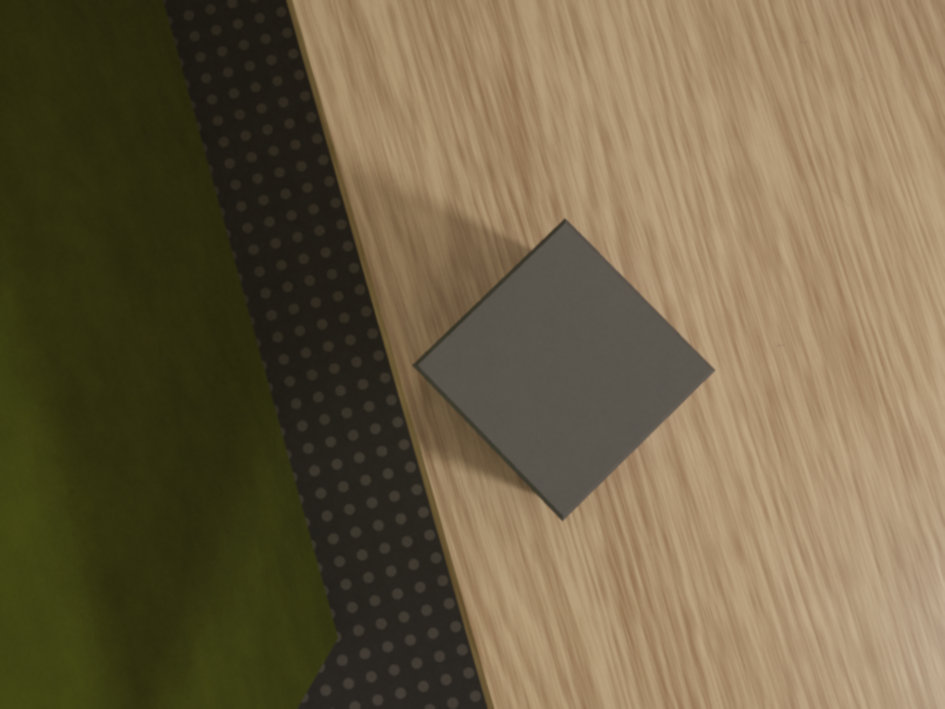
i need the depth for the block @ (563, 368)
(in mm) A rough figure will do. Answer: 191
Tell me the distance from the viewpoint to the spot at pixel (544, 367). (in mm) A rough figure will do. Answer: 191
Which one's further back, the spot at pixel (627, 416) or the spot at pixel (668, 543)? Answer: spot at pixel (668, 543)
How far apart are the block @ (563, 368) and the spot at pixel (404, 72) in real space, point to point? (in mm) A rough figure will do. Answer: 114
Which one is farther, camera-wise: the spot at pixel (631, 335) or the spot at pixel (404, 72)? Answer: spot at pixel (404, 72)
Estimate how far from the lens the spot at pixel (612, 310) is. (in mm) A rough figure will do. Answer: 192
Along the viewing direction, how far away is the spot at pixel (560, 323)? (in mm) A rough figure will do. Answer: 192
